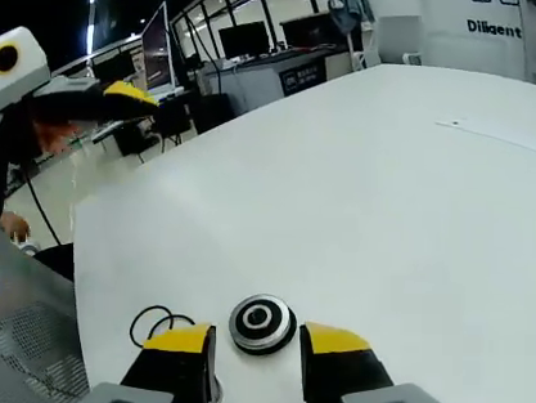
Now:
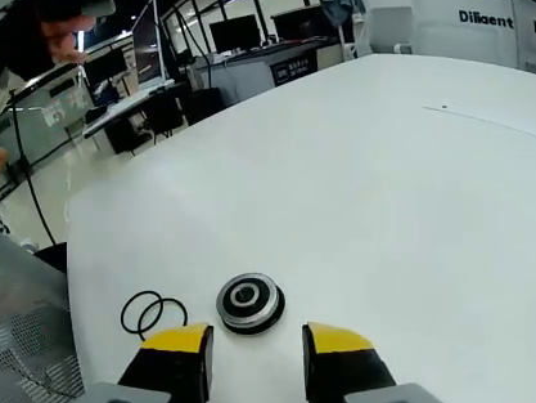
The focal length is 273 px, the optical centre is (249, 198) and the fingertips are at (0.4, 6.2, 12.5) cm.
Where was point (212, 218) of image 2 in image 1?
[222, 233]
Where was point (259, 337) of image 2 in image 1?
[270, 358]
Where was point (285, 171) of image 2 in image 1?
[296, 188]
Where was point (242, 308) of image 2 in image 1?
[254, 330]
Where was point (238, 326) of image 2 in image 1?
[250, 347]
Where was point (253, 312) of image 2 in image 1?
[266, 334]
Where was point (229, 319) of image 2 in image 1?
[241, 340]
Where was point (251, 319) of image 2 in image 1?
[263, 342]
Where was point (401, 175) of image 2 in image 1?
[411, 195]
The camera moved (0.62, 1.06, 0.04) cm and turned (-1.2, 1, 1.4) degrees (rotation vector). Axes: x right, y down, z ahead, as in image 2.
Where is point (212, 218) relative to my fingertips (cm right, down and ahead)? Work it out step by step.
In image 1: (222, 233)
Lens distortion: small
Without the rotation = (222, 233) rotated by (1.2, -1, -1.4) degrees = (218, 228)
Shift in y = 228 - 218 = 10 px
Pixels from centre = 228 - 198 = 30 px
Depth = (focal length * move down - pixels from centre * move ahead) / shift = (273 * 1.06 - 30 * 0.04) / 10 = (289.38 - 1.2) / 10 = 288.18 / 10 = 28.8 cm
Right of the camera = (x - centre x) * depth / focal length = (212 - 249) * 28.8 / 273 = -3.9 cm
Down from the camera = (y - centre y) * depth / focal length = (218 - 198) * 28.8 / 273 = 2.1 cm
From the fingertips = (right, down, depth) - fingertips = (-3.9, 2.1, 28.8) - (0.4, 6.2, 12.5) = (-4.3, -4.1, 16.3) cm
If I closed now, would that point be between the fingertips? no
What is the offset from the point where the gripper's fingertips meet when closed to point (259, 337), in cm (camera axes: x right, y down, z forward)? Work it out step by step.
In image 1: (270, 358)
Lens distortion: too large to triangulate
Depth ≈ 16.0 cm
Right of the camera ≈ 0.6 cm
Down from the camera ≈ 8.9 cm
From the fingertips = (right, down, depth) - fingertips = (0.6, 8.9, 16.0) - (0.4, 6.2, 12.5) = (0.2, 2.7, 3.5) cm
If I closed now, would that point be between the fingertips? no
